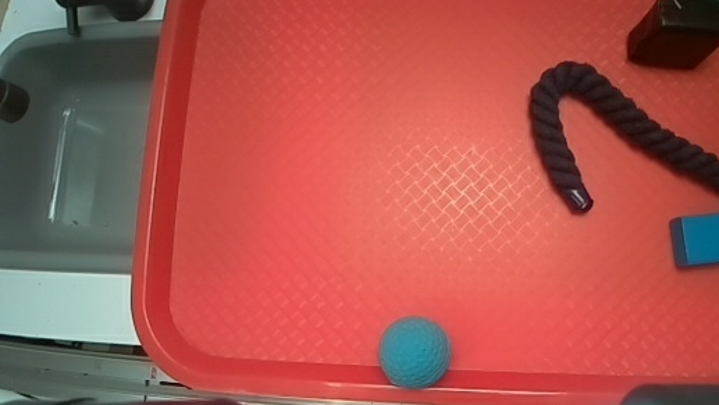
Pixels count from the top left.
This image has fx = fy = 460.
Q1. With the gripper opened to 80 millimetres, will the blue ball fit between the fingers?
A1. yes

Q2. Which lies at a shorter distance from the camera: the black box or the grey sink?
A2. the black box

